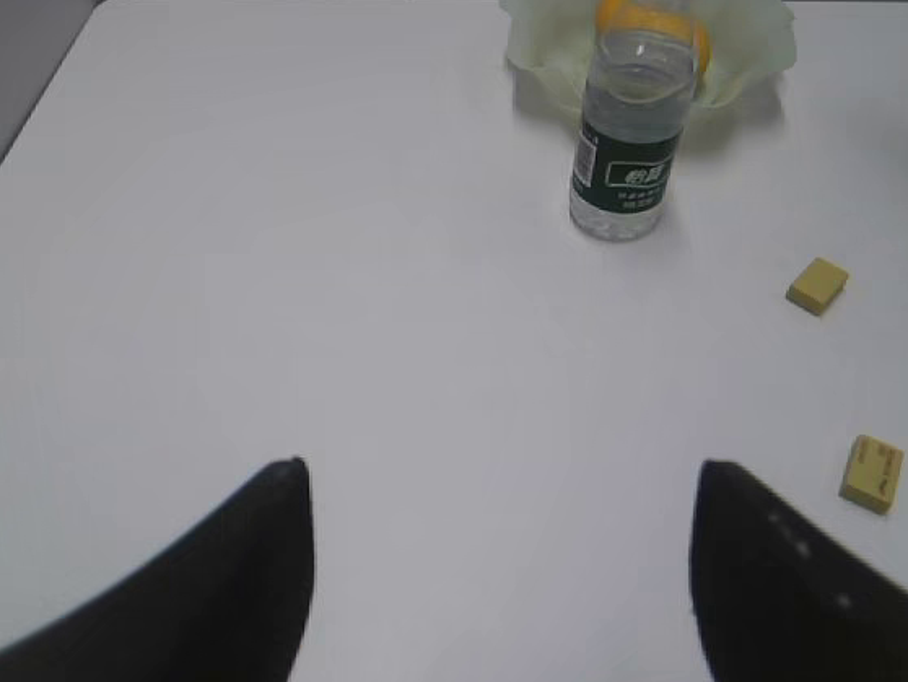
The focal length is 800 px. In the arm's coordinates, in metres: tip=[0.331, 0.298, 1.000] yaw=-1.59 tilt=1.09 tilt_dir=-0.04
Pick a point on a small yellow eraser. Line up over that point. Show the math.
Small yellow eraser: pixel (874, 466)
Spot straight below the gripper: below the image
Gap right in the image: about 0.195 m
Gap up in the image: about 0.143 m
Image right, in the arm's axes = (cos(yaw), sin(yaw)) = (cos(-1.59), sin(-1.59)) = (-0.019, -1.000)
Image up, in the arm's axes = (-sin(yaw), cos(yaw)) = (1.000, -0.019)
Move = gap right * image right + gap up * image up = 0.195 * (-0.019, -1.000) + 0.143 * (1.000, -0.019) = (0.139, -0.198) m
Goal = tip + move = (0.331, 0.298) + (0.139, -0.198) = (0.470, 0.100) m
Length of the move = sqrt(0.139^2 + (-0.198)^2) = 0.242 m
Lined up already (within 0.02 m)? 0.242 >= 0.02, so no
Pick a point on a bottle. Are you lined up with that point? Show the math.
Bottle: pixel (641, 75)
Spot straight below the gripper: below the image
Gap right in the image: about 0.085 m
Gap up in the image: about 0.312 m
Image right, in the arm's axes = (cos(yaw), sin(yaw)) = (cos(-1.59), sin(-1.59)) = (-0.019, -1.000)
Image up, in the arm's axes = (-sin(yaw), cos(yaw)) = (1.000, -0.019)
Move = gap right * image right + gap up * image up = 0.085 * (-0.019, -1.000) + 0.312 * (1.000, -0.019) = (0.310, -0.091) m
Goal = tip + move = (0.331, 0.298) + (0.310, -0.091) = (0.641, 0.207) m
Length of the move = sqrt(0.310^2 + (-0.091)^2) = 0.323 m
Lined up (within 0.02 m)? 0.323 >= 0.02, so no
